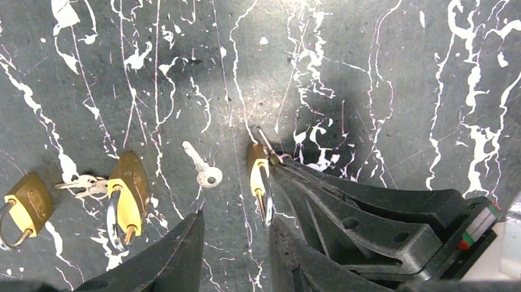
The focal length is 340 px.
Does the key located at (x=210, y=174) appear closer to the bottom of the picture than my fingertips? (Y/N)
N
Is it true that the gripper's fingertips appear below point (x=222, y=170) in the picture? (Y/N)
Y
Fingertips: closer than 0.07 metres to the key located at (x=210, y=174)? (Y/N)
N
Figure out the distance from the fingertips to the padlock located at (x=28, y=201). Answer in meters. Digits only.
0.170
